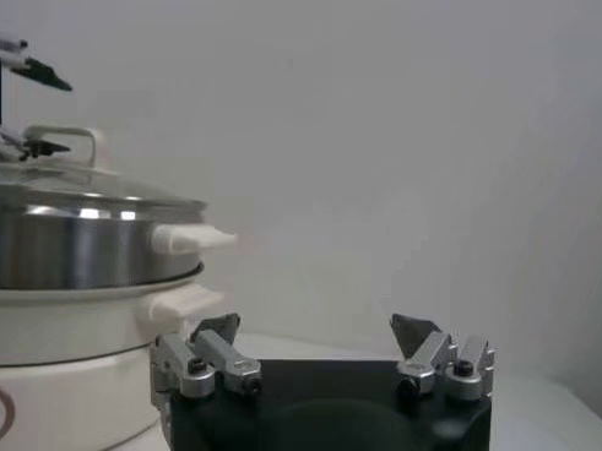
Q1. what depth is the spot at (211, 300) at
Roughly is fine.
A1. Estimated at 0.38 metres.

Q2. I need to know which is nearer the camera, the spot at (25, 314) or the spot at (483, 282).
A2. The nearer one is the spot at (25, 314).

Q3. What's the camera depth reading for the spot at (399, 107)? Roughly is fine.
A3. Approximately 0.64 metres.

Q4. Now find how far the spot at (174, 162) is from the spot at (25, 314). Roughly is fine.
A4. Close to 0.47 metres.

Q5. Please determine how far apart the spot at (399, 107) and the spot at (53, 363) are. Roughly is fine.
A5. That's roughly 0.57 metres.

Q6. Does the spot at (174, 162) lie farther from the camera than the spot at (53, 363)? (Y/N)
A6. Y

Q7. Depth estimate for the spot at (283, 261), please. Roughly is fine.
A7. 0.68 metres.

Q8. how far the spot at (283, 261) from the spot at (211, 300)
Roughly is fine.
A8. About 0.31 metres.

